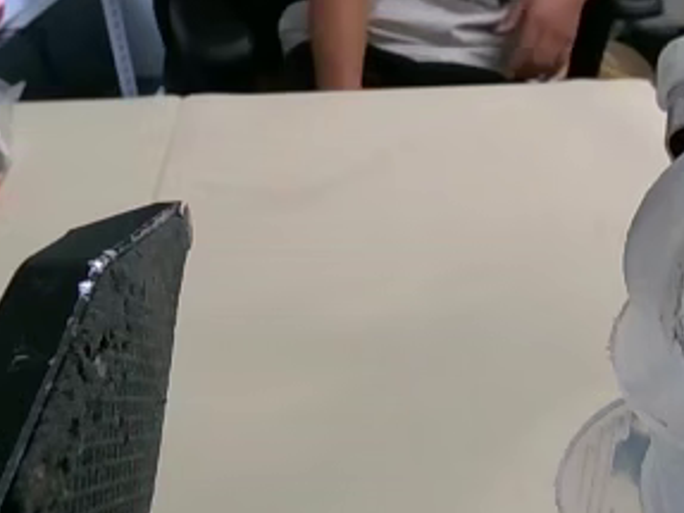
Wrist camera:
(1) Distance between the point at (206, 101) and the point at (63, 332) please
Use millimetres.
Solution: 691 millimetres
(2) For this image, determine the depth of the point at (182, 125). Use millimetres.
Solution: 711 millimetres
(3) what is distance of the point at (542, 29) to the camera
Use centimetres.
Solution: 117.1 centimetres
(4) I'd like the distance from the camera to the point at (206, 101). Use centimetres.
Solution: 74.5 centimetres
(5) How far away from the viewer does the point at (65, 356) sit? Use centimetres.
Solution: 7.1 centimetres
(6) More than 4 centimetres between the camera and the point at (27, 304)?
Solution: yes
